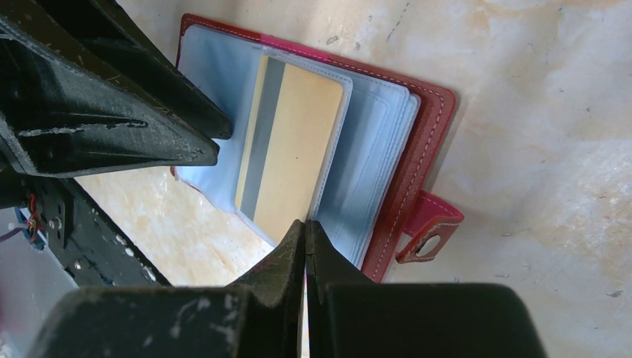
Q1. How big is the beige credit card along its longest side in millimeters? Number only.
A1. 86

